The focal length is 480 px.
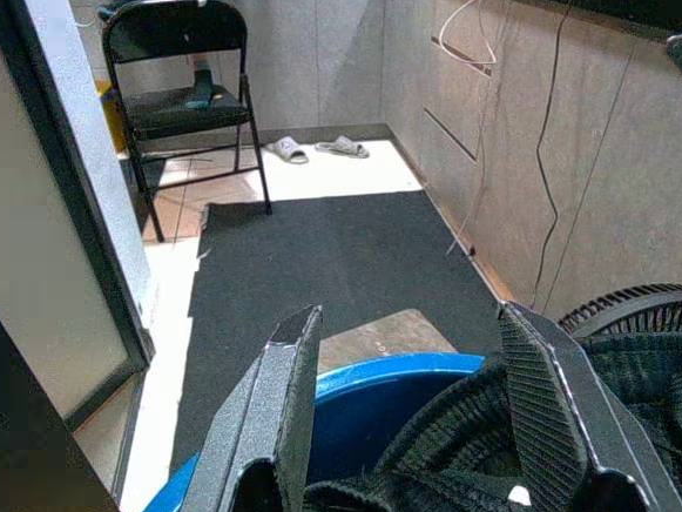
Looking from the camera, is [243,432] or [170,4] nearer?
[243,432]

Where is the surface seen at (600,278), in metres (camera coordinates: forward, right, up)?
(0.887, 0.487, -0.043)

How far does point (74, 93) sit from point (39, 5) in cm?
14.5

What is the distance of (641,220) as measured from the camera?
78.5 cm

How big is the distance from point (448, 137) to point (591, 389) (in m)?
1.512

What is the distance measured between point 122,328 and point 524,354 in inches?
42.09

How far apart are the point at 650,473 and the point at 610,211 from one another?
0.912m

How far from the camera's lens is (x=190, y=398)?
3.354 ft

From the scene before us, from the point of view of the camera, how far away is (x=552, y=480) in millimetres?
74

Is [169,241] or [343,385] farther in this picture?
[169,241]

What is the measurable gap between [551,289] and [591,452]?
107.2 cm

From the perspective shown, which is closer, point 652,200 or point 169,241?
point 652,200

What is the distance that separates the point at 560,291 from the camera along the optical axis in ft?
3.324

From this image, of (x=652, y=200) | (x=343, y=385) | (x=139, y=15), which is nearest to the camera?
(x=343, y=385)

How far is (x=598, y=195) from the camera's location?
884 mm

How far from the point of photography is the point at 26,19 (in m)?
0.738

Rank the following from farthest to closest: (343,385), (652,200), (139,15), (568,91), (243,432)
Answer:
(139,15) → (568,91) → (652,200) → (343,385) → (243,432)

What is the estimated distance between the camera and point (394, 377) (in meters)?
0.244

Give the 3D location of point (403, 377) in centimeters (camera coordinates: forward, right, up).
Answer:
(24.4, 3.2, -6.2)

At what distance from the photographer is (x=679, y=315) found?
0.446 metres

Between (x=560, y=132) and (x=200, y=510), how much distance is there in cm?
106.9

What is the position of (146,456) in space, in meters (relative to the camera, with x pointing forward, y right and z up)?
(0.921, -0.375, -0.385)

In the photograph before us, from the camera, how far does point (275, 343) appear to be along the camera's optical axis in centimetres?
8.9
